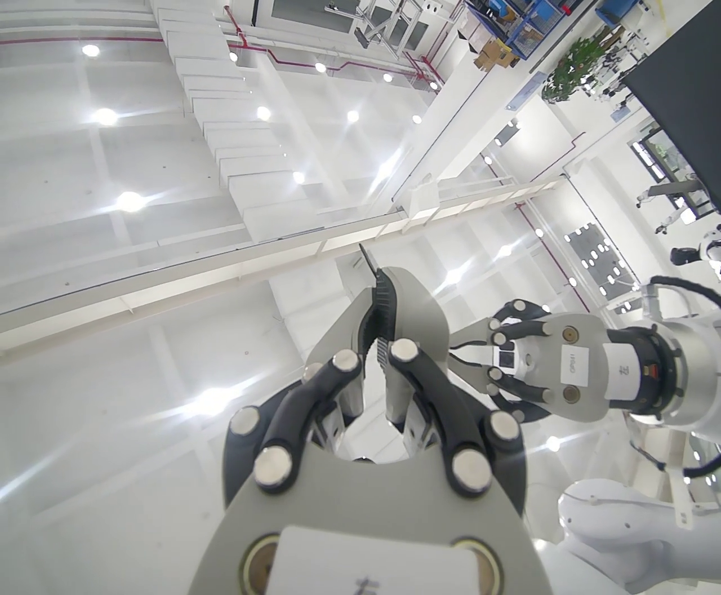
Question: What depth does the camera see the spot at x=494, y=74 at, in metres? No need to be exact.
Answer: 4.92

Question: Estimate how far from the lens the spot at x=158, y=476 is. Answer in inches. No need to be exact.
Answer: 137

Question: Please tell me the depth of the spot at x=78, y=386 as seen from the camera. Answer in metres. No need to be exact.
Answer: 3.49

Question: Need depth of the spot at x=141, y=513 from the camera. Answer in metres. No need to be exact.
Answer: 3.25

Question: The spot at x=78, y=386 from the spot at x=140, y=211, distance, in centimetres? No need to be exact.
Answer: 301

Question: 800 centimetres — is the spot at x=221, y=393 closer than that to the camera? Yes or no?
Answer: yes

